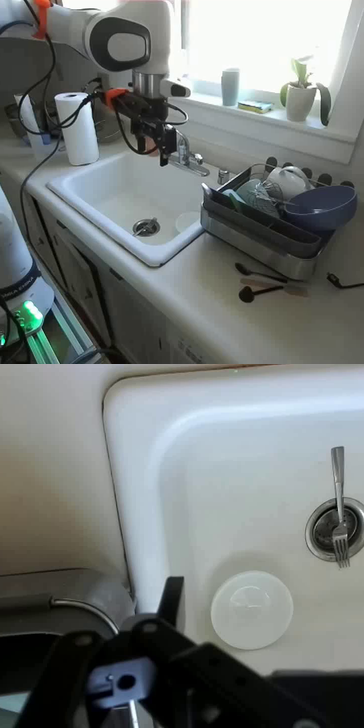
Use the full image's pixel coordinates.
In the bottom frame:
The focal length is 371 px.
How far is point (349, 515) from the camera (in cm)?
62.6
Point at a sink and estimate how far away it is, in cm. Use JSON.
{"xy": [137, 490], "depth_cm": 36.4}
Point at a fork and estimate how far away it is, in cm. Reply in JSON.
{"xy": [338, 502], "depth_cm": 61.3}
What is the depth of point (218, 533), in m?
0.591
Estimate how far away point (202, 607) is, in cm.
62.0
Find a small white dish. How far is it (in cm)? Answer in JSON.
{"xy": [252, 610], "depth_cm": 62.5}
